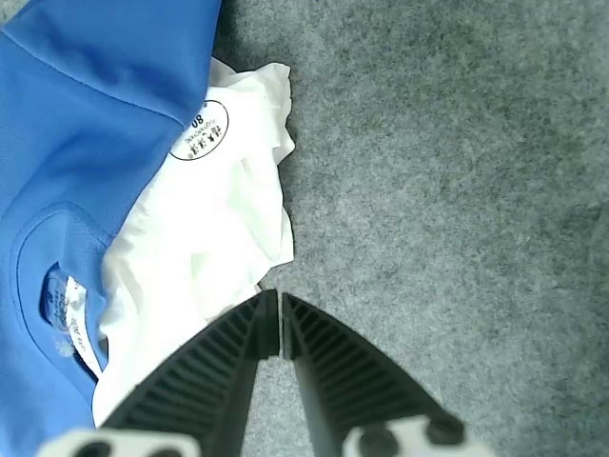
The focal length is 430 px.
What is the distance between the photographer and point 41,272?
18.9 centimetres

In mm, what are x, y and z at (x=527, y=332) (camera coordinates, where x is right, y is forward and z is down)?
(127, 239, 60)

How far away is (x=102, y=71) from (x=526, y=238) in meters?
0.214

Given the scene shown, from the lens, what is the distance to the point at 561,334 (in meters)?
0.239

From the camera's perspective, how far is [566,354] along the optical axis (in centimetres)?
24.3

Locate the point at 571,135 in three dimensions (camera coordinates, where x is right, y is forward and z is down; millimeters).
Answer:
(130, 206, -41)

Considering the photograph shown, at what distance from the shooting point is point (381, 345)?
0.807 ft

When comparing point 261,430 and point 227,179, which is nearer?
point 227,179

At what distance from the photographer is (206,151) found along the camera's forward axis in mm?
191

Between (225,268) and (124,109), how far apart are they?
3.28 inches

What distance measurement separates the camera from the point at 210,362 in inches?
3.96

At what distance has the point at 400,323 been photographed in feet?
0.789

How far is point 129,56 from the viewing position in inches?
7.26

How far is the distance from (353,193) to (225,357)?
134 mm

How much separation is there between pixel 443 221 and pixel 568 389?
0.427ft
